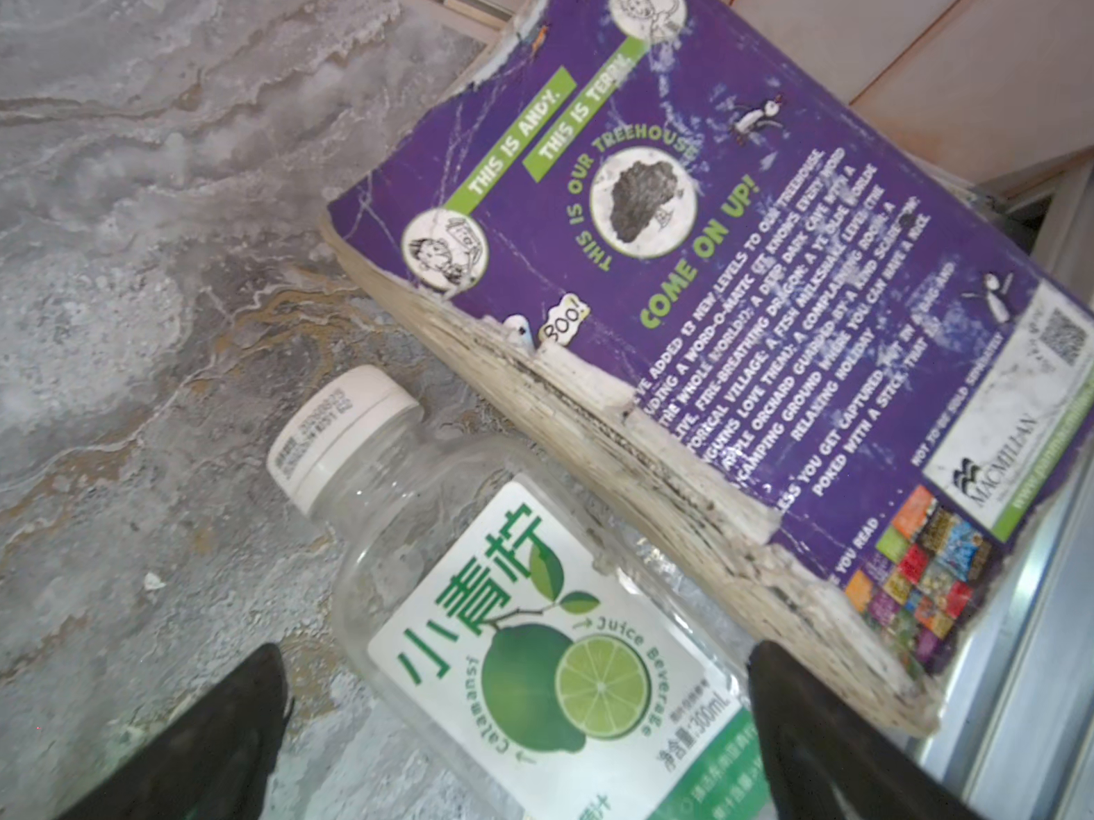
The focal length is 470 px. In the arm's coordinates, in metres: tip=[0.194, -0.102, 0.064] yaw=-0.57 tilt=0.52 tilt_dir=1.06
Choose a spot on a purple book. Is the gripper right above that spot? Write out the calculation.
Purple book: pixel (748, 284)
Spot straight below the gripper: (526, 640)
Offset right in the picture ≈ 0.060 m
Offset up in the picture ≈ 0.084 m
Picture right, in the arm's axes = (cos(yaw), sin(yaw)) = (cos(-0.57), sin(-0.57)) = (0.842, -0.540)
Picture up, in the arm's axes = (-sin(yaw), cos(yaw)) = (0.540, 0.842)
Move = offset right × picture right + offset up × picture up = 0.060 × (0.842, -0.540) + 0.084 × (0.540, 0.842) = (0.096, 0.038) m
Goal = tip + move = (0.194, -0.102) + (0.096, 0.038) = (0.290, -0.064) m
Distance to move = √(0.096² + 0.038²) = 0.103 m
Lined up (within 0.02 m)? 0.103 ≥ 0.02, so no
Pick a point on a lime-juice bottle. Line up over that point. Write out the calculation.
Lime-juice bottle: pixel (531, 630)
Spot straight below the gripper: (526, 640)
Offset right in the picture ≈ 0.001 m
Offset up in the picture ≈ 0.003 m
Picture right, in the arm's axes = (cos(yaw), sin(yaw)) = (cos(-0.57), sin(-0.57)) = (0.842, -0.540)
Picture up, in the arm's axes = (-sin(yaw), cos(yaw)) = (0.540, 0.842)
Move = offset right × picture right + offset up × picture up = 0.001 × (0.842, -0.540) + 0.003 × (0.540, 0.842) = (0.002, 0.002) m
Goal = tip + move = (0.194, -0.102) + (0.002, 0.002) = (0.196, -0.100) m
Distance to move = √(0.002² + 0.002²) = 0.003 m
Lined up already (within 0.02 m)? 0.003 < 0.02, so yes
